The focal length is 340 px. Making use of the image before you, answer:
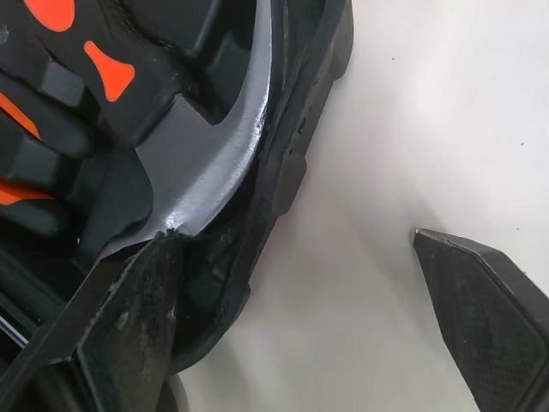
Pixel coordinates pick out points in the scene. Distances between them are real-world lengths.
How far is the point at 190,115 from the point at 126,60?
27mm

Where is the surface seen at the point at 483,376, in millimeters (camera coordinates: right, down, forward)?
(44, 35, 69)

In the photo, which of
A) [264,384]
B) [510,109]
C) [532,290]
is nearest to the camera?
[532,290]

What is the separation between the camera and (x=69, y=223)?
133 mm

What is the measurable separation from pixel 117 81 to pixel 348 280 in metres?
0.095

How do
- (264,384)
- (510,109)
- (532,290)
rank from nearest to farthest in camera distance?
(532,290), (510,109), (264,384)

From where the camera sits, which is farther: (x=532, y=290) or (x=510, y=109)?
(x=510, y=109)

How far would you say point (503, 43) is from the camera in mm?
94

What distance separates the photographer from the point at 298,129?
0.265 ft

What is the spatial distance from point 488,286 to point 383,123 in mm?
57

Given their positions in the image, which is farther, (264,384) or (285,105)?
(264,384)

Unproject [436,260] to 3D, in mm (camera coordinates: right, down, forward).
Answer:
(42, 14, 87)

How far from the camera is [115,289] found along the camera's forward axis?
61 millimetres

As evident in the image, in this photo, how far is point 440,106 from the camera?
0.099 meters

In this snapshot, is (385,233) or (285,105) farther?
(385,233)

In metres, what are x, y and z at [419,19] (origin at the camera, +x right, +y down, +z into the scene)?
(0.044, -0.057, 0.101)

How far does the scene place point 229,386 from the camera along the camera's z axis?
126 millimetres

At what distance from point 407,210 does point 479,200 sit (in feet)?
0.065

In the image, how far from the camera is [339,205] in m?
0.109

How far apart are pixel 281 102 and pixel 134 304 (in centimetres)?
5.5

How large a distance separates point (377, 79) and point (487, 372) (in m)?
0.083

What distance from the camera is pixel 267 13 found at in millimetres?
79

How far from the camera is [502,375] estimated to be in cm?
6.3
